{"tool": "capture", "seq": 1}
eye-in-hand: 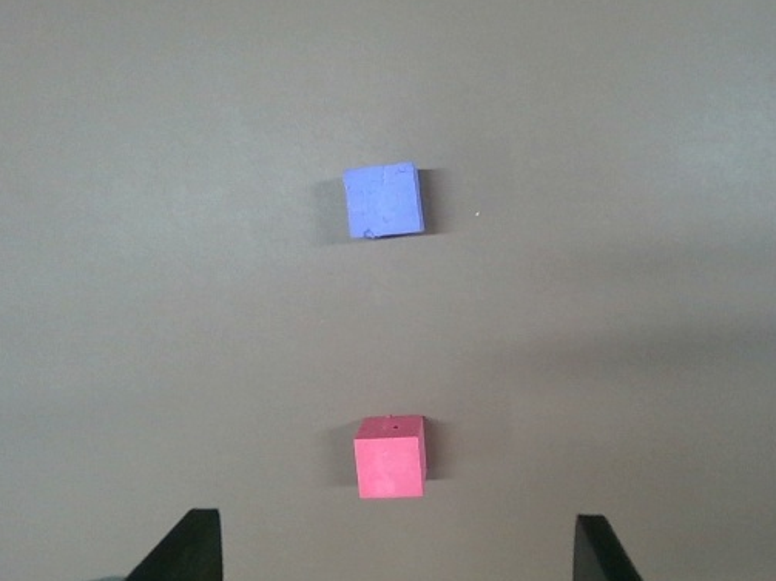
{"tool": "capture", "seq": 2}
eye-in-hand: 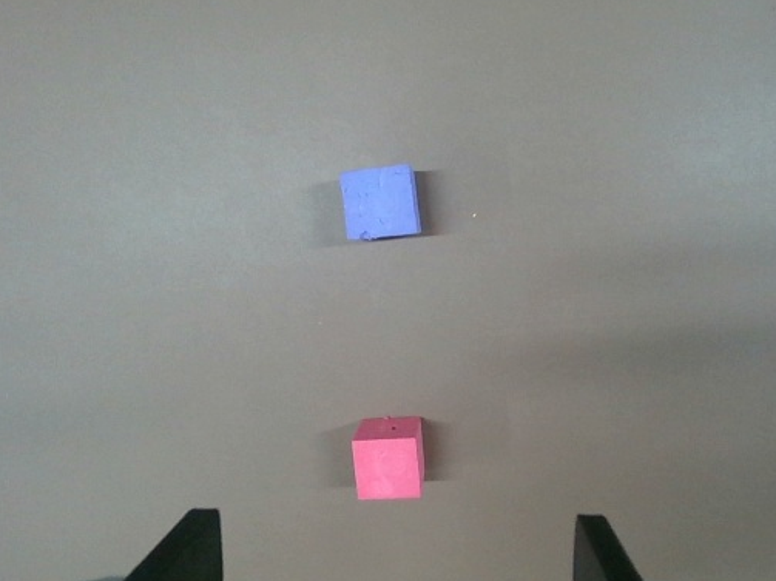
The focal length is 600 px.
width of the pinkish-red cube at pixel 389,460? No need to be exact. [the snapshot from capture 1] 3 inches
